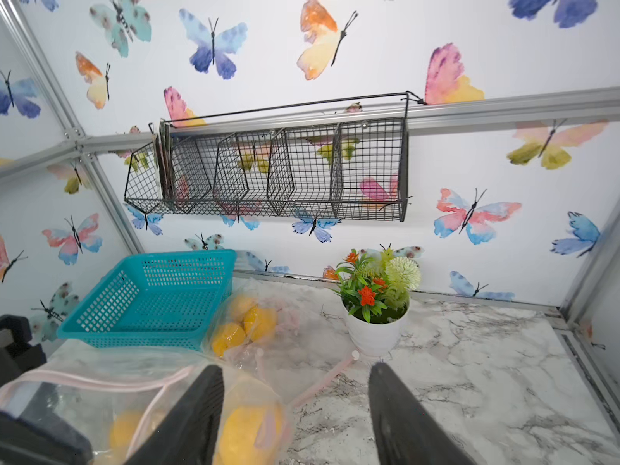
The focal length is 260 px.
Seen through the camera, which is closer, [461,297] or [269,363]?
[269,363]

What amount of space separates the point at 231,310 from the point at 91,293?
35.7cm

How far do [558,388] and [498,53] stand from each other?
515mm

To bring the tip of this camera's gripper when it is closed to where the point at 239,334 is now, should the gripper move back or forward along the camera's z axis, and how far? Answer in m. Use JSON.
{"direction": "forward", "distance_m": 0.429}

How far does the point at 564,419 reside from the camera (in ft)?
1.435

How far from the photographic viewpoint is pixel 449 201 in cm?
54.6

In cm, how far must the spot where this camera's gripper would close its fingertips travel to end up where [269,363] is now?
49.6

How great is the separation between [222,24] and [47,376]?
555mm

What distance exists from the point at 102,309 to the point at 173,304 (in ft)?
0.539

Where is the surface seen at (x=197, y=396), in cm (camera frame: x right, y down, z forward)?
(-3.3, 4.5, 7.4)

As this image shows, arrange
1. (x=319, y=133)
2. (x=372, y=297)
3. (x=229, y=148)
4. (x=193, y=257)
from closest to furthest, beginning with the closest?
1. (x=372, y=297)
2. (x=319, y=133)
3. (x=229, y=148)
4. (x=193, y=257)

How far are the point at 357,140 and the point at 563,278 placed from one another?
49.3 centimetres

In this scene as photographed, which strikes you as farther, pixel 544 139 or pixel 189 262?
pixel 189 262

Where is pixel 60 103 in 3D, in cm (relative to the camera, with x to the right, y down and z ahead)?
(-63.3, -30.5, 60.3)

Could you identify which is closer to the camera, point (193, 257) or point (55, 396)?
point (55, 396)

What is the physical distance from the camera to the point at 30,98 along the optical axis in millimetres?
568

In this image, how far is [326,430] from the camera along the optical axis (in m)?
0.440

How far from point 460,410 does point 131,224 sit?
3.122 ft

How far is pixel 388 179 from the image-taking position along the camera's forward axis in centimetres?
54.2

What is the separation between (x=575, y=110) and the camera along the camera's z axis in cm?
41.7

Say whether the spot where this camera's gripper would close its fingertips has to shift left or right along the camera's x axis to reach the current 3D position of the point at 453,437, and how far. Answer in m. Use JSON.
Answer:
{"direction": "right", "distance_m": 0.227}

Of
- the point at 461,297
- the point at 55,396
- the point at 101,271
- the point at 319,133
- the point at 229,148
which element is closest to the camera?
the point at 55,396

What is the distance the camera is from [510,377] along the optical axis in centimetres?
49.1

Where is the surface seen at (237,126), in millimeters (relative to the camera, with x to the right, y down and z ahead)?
(-154, -207, 533)

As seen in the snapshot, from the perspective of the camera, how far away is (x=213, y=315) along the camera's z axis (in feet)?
1.712

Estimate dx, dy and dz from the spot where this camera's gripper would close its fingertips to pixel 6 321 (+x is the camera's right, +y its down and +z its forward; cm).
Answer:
(-16.7, -0.2, 4.0)

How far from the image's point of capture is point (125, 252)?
82.9cm
